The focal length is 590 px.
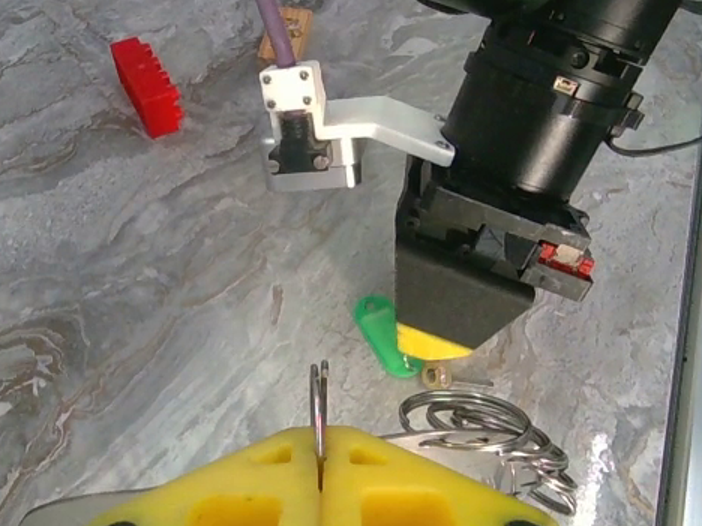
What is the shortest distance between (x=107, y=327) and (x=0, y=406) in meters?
0.060

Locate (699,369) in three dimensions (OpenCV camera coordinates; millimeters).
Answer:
(175, 53, 309)

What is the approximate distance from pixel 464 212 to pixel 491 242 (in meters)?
0.024

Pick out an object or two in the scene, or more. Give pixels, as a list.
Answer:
- keyring [482,423]

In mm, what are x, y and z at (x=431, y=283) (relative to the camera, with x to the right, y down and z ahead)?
(31, 8, 235)

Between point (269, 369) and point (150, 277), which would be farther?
point (150, 277)

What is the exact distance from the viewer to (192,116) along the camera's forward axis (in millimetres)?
379

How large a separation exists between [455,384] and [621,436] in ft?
0.260

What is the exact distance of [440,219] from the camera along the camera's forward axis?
0.204 meters

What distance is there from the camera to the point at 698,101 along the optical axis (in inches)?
16.64

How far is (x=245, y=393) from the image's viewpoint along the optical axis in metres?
0.281

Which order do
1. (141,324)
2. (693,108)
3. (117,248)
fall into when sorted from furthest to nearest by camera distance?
(693,108)
(117,248)
(141,324)

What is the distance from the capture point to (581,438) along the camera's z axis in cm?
28.3

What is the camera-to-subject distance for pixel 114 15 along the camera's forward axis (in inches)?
17.00

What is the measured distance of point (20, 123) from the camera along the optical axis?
36.5cm

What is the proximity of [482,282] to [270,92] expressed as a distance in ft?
0.351

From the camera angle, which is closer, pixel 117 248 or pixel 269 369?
pixel 269 369

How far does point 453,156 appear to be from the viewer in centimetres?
21.8
